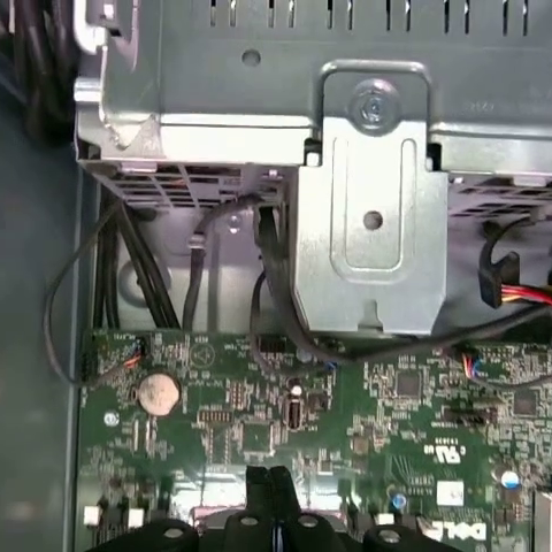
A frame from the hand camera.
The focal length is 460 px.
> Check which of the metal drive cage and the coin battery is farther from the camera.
coin battery
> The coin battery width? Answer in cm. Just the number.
2.1
